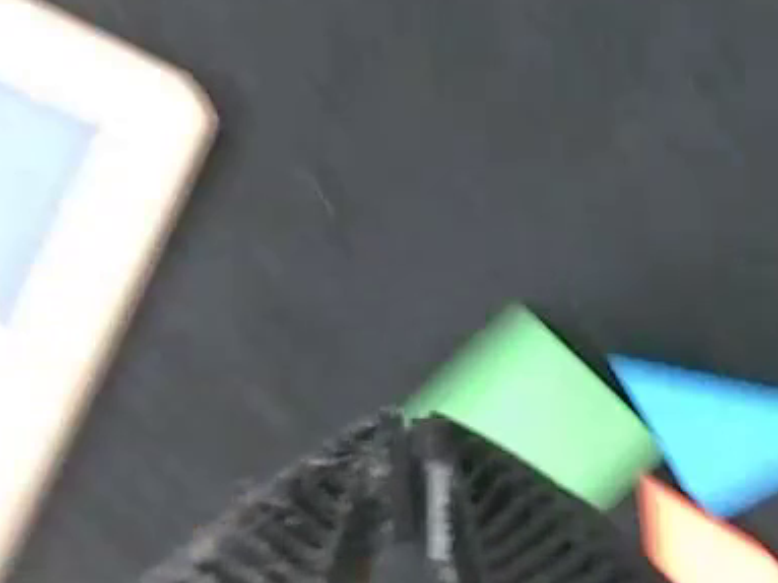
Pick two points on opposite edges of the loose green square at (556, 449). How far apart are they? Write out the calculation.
True size ≈ 4.6 cm
Edge pixels: (460, 353), (612, 505)
Size in pixels = sqrt((612 - 460)^2 + (505 - 353)^2) = 215 px
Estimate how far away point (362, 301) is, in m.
0.178
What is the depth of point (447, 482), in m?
0.117
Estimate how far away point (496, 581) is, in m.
0.097
